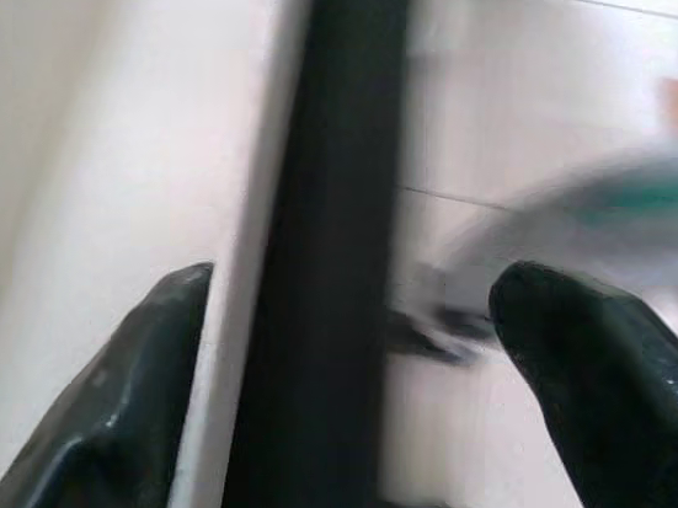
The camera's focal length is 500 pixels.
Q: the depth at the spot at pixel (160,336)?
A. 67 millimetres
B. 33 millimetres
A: A
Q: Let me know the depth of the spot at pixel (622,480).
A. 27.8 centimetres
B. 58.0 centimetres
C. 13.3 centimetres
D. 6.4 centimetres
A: D
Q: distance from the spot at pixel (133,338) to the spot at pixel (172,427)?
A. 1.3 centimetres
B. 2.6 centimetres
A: A
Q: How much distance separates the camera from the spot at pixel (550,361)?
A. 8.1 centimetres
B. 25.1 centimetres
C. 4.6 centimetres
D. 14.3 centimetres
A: A
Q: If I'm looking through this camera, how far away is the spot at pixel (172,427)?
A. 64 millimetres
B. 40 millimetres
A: A
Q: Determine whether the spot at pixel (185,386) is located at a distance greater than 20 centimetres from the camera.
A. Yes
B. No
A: B
